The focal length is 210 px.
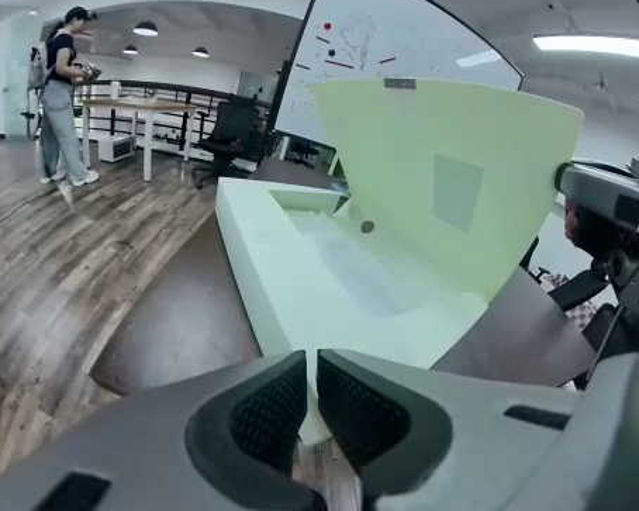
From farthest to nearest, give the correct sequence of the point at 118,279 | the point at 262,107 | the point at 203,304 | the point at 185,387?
the point at 262,107, the point at 118,279, the point at 203,304, the point at 185,387

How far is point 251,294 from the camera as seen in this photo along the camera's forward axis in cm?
16.2

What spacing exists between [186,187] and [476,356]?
236.3cm

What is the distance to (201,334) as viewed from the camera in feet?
0.488

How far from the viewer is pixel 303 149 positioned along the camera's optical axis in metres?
3.467

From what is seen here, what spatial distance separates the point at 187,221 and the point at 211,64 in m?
3.457

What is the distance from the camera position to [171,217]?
140.6 centimetres

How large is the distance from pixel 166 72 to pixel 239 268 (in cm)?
494.0

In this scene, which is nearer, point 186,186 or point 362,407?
point 362,407

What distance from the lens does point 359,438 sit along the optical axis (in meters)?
0.075

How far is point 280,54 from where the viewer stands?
2.677 m

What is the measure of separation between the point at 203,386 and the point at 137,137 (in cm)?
375.2

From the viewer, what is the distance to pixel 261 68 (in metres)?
2.808

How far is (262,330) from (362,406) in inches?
3.68

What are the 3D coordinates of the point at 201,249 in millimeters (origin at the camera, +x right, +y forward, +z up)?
(-133, 221, 6)

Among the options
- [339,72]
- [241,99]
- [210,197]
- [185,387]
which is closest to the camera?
[185,387]

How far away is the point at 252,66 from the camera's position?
109.47 inches

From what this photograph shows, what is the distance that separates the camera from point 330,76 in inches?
29.74

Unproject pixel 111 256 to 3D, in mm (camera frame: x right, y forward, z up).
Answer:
(-1208, 925, -19)

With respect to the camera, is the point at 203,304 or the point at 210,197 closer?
the point at 203,304

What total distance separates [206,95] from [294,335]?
11.110ft

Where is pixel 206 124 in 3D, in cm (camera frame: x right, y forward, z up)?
(-146.8, 227.1, 171.2)

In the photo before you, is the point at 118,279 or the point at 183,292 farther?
the point at 118,279
